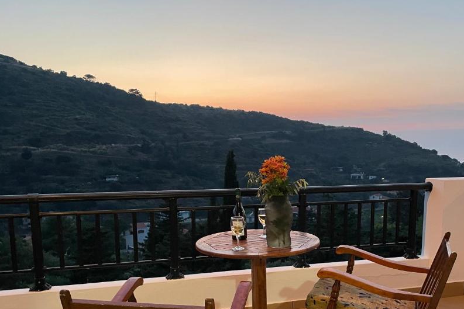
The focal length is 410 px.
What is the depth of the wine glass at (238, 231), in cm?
265.8
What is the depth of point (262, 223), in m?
2.714
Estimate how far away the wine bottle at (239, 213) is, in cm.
273.4
